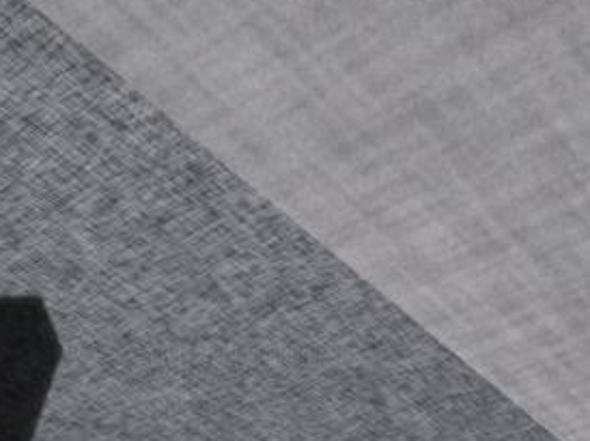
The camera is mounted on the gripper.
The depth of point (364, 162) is 149 millimeters.
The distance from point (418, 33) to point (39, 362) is 63 millimeters.
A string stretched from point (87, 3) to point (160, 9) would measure 10 millimeters.
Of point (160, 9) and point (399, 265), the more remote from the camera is point (399, 265).
